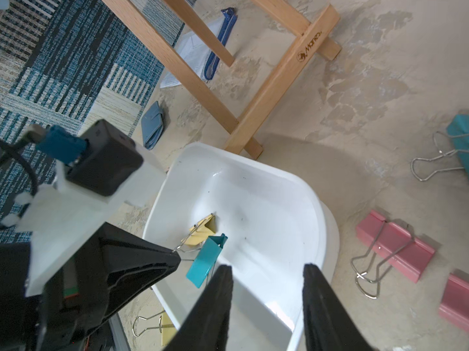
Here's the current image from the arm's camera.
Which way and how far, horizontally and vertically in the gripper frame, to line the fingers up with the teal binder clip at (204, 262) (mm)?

left 68, down 114

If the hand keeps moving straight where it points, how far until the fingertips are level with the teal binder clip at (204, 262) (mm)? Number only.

99

